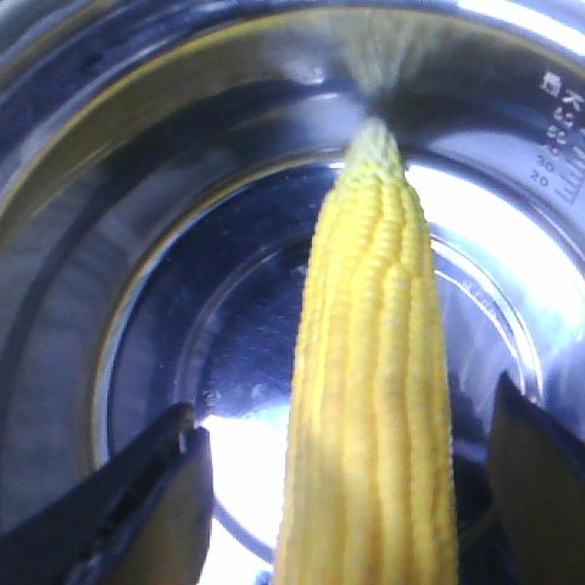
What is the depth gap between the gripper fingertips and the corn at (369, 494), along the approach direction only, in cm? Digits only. 1.2
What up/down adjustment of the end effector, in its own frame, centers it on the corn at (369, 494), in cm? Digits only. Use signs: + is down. 2.2
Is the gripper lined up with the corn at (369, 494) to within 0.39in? no
